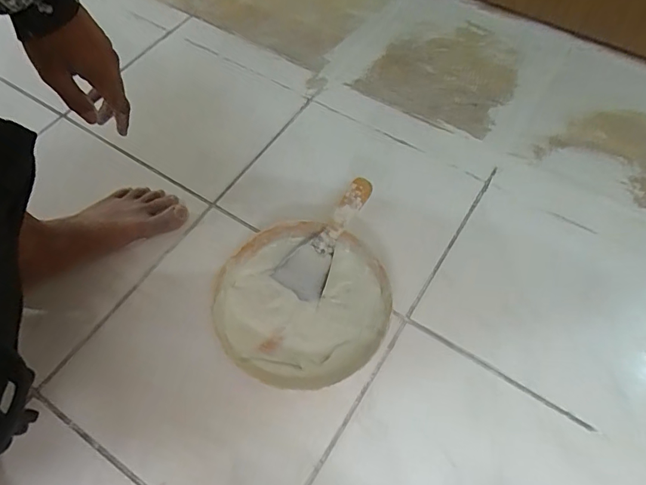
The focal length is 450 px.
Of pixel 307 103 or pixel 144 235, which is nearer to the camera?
pixel 144 235

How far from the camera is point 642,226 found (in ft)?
1.921

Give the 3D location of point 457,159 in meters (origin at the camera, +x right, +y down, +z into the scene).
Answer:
(0.202, -0.124, 0.674)

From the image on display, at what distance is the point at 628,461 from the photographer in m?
0.459

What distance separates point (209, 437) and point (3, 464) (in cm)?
20.4

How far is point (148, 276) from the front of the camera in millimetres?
576

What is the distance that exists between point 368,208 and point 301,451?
32.5 cm

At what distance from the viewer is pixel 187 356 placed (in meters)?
0.529

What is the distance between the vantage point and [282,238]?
58.5cm

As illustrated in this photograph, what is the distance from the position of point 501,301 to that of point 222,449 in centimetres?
37.2

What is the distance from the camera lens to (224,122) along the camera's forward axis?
28.18 inches

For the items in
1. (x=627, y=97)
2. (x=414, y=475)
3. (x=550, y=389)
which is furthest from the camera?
(x=627, y=97)

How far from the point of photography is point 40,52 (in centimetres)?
42.7

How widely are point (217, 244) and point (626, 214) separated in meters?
0.547

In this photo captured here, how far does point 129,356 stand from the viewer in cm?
53.2

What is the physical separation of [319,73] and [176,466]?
0.622m

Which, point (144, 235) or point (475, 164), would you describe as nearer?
point (144, 235)

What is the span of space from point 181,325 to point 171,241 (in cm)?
11.6

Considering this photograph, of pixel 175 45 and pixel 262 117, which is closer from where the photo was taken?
pixel 262 117

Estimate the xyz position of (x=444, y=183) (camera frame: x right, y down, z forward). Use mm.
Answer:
(176, -85, 650)

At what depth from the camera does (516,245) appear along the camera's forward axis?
0.594 m

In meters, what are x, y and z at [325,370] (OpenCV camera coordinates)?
(0.003, 0.143, 0.504)

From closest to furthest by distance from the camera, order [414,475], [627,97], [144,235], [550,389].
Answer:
[414,475]
[550,389]
[144,235]
[627,97]
